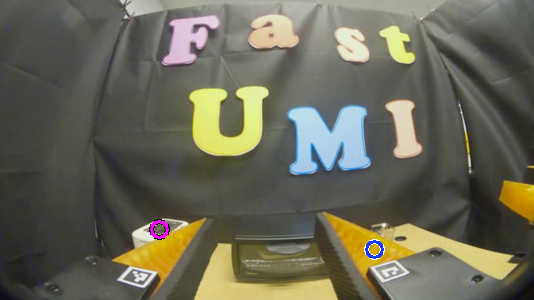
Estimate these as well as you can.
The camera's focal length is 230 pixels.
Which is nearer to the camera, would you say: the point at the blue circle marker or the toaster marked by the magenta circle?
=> The point at the blue circle marker.
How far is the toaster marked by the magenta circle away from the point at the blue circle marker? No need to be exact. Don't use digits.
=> Seventy-six centimetres.
